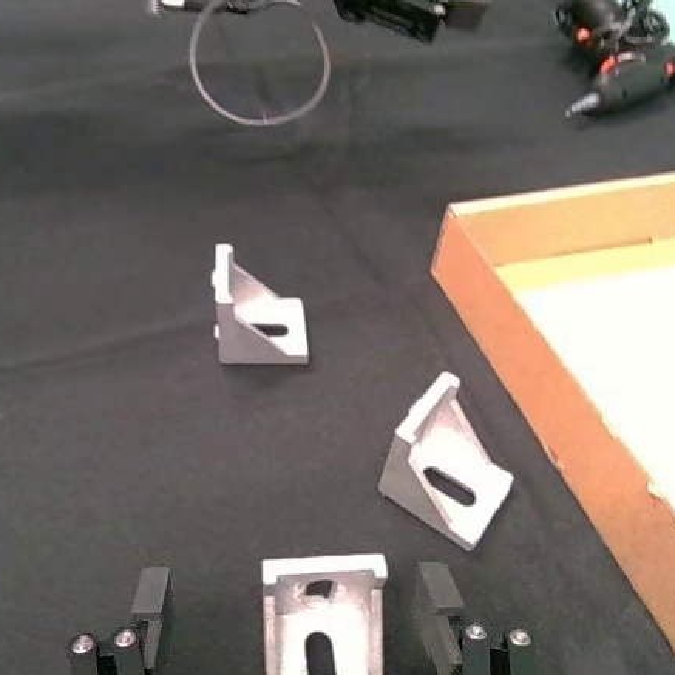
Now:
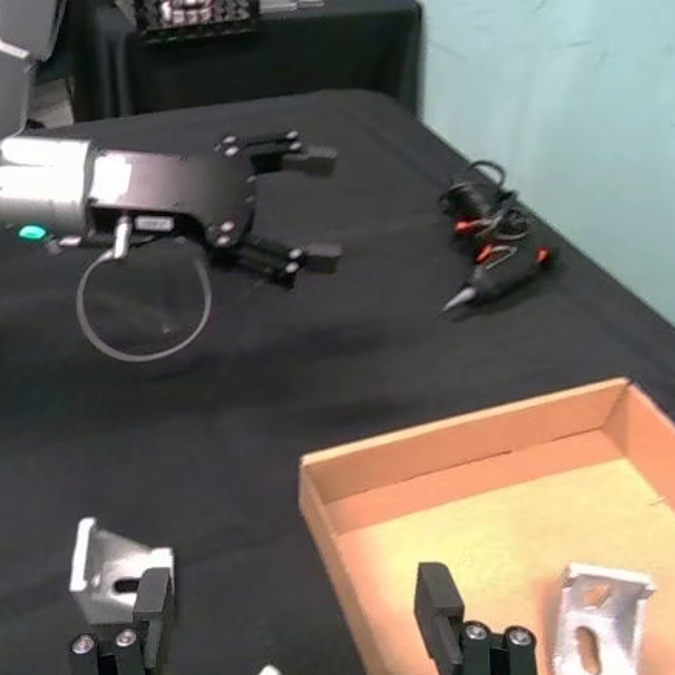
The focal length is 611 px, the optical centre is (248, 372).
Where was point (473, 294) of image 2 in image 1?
[597, 100]
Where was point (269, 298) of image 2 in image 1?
[377, 100]
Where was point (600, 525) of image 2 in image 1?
out of view
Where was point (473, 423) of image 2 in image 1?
[628, 193]
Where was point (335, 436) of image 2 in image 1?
hidden
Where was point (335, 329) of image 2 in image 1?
[449, 130]
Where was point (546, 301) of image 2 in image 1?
[672, 118]
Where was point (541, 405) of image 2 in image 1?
out of view
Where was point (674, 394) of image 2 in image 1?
out of view
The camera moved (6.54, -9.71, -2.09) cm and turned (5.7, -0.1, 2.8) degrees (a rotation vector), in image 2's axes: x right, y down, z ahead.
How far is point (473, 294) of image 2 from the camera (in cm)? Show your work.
Same point in image 1: (597, 100)
Lens distortion: small
With the camera's turn undone = (597, 100) rotated by (-5.7, 0.1, -2.8) degrees = (573, 154)
Disparity in y = 154 - 294 = -140 px
Pixels from centre = 154 - 372 = -218 px
Depth = (focal length · move down - pixels from centre · move ahead) / disparity = (611 · (-9.71) - (-218) · (-2.09)) / (-140) = (-5932.81 - 455.62) / (-140) = -6388.43 / (-140) = 45.6 cm
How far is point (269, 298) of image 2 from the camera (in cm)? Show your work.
Same point in image 1: (377, 100)
Lens distortion: small
With the camera's turn undone = (377, 100) rotated by (-5.7, 0.1, -2.8) degrees = (362, 164)
Disparity in y = 164 - 298 = -134 px
Pixels from centre = 164 - 372 = -208 px
Depth = (focal length · move down - pixels from centre · move ahead) / disparity = (611 · (-9.71) - (-208) · (-2.09)) / (-134) = (-5932.81 - 434.72) / (-134) = -6367.53 / (-134) = 47.5 cm
